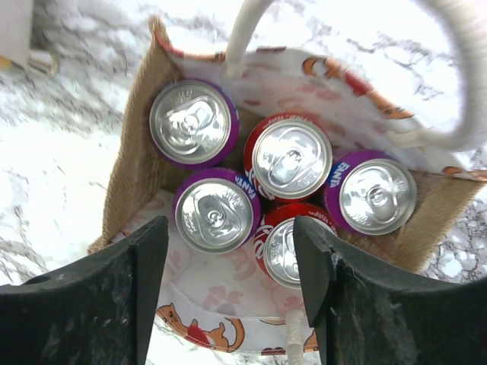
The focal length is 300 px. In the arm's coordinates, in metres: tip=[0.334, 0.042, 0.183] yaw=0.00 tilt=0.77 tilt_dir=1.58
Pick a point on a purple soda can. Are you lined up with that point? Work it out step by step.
Purple soda can: pixel (217, 204)
Where the gripper would land if lowered vertically: (234, 201)
Offset right in the image ≈ -0.012 m
Offset up in the image ≈ -0.002 m
Image right, in the arm's axes = (cos(yaw), sin(yaw)) = (cos(0.00), sin(0.00)) = (1.000, 0.000)
Image up, in the arm's axes = (-sin(yaw), cos(yaw)) = (0.000, 1.000)
Move = offset right × image right + offset up × image up = -0.012 × (1.000, 0.000) + (-0.002) × (0.000, 1.000) = (-0.012, -0.002) m
New position = tip + move = (0.334, 0.042) + (-0.012, -0.002) = (0.322, 0.040) m
Length of the move = √((-0.012)² + (-0.002)²) = 0.012 m
Lined up (within 0.02 m)? 0.012 < 0.02, so yes
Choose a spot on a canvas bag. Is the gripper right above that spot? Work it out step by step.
Canvas bag: pixel (195, 296)
Where the gripper would land if lowered vertically: (234, 201)
Offset right in the image ≈ -0.031 m
Offset up in the image ≈ -0.075 m
Image right, in the arm's axes = (cos(yaw), sin(yaw)) = (cos(0.00), sin(0.00)) = (1.000, 0.000)
Image up, in the arm's axes = (-sin(yaw), cos(yaw)) = (0.000, 1.000)
Move = offset right × image right + offset up × image up = -0.031 × (1.000, 0.000) + (-0.075) × (0.000, 1.000) = (-0.031, -0.075) m
New position = tip + move = (0.334, 0.042) + (-0.031, -0.075) = (0.303, -0.033) m
Length of the move = √((-0.031)² + (-0.075)²) = 0.081 m
Lined up (within 0.02 m)? 0.081 ≥ 0.02, so no
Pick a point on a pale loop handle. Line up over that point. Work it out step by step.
Pale loop handle: pixel (464, 17)
Where the gripper would land if lowered vertically: (234, 201)
Offset right in the image ≈ 0.054 m
Offset up in the image ≈ 0.063 m
Image right, in the arm's axes = (cos(yaw), sin(yaw)) = (cos(0.00), sin(0.00)) = (1.000, 0.000)
Image up, in the arm's axes = (-sin(yaw), cos(yaw)) = (0.000, 1.000)
Move = offset right × image right + offset up × image up = 0.054 × (1.000, 0.000) + 0.063 × (0.000, 1.000) = (0.054, 0.063) m
New position = tip + move = (0.334, 0.042) + (0.054, 0.063) = (0.388, 0.105) m
Length of the move = √(0.054² + 0.063²) = 0.083 m
Lined up already (within 0.02 m)? 0.083 ≥ 0.02, so no
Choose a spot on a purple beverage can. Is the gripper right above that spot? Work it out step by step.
Purple beverage can: pixel (370, 192)
Where the gripper would land if lowered vertically: (234, 201)
Offset right in the image ≈ 0.096 m
Offset up in the image ≈ 0.005 m
Image right, in the arm's axes = (cos(yaw), sin(yaw)) = (cos(0.00), sin(0.00)) = (1.000, 0.000)
Image up, in the arm's axes = (-sin(yaw), cos(yaw)) = (0.000, 1.000)
Move = offset right × image right + offset up × image up = 0.096 × (1.000, 0.000) + 0.005 × (0.000, 1.000) = (0.096, 0.005) m
New position = tip + move = (0.334, 0.042) + (0.096, 0.005) = (0.430, 0.047) m
Length of the move = √(0.096² + 0.005²) = 0.096 m
Lined up (within 0.02 m)? 0.096 ≥ 0.02, so no
